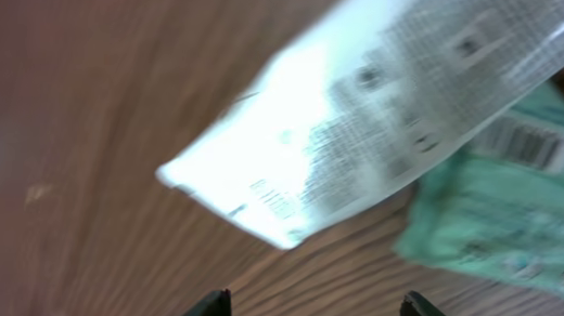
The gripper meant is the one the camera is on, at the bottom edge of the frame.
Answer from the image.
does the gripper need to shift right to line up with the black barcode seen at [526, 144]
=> Yep.
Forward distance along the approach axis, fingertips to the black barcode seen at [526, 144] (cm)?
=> 3.4
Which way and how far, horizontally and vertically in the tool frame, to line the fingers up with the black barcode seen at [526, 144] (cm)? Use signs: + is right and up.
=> 6.7, 3.6
